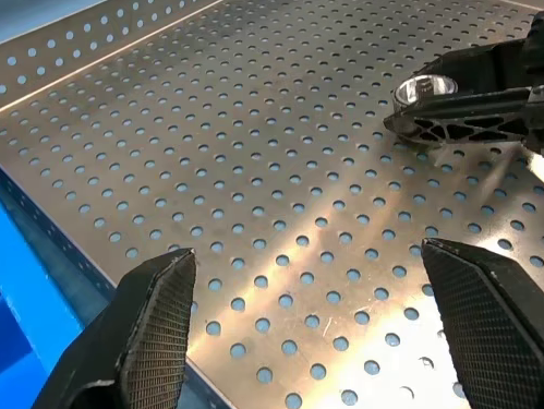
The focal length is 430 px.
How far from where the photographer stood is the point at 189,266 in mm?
103

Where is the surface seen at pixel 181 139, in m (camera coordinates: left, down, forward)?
(0.057, -0.041, 0.270)

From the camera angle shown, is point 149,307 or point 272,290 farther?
point 272,290

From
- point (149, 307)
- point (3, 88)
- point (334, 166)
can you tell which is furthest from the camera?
point (3, 88)

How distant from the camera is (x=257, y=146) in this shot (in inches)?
10.32

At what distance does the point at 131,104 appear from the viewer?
30.1 cm

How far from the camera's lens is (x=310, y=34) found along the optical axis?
35.1cm

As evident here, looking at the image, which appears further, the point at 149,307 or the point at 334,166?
the point at 334,166

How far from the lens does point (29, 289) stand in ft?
0.424

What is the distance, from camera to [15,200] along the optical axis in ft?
0.758

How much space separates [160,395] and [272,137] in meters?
0.206

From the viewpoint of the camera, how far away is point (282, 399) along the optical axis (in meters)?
0.164

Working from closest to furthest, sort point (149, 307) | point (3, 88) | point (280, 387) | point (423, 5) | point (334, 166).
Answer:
point (149, 307), point (280, 387), point (334, 166), point (3, 88), point (423, 5)

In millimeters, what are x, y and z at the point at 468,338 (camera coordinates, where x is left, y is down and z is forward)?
(-39, 27, 86)

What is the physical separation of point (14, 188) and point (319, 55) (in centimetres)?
22.9

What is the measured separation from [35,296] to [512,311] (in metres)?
0.125

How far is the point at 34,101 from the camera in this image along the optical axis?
30.8 cm

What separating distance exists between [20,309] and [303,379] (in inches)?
4.08

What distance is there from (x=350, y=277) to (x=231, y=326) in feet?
0.192

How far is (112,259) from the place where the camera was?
0.212 m

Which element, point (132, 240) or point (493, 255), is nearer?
point (493, 255)

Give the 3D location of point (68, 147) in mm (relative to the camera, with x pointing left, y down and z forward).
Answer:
(129, -36, 270)

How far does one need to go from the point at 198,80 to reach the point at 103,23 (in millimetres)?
94
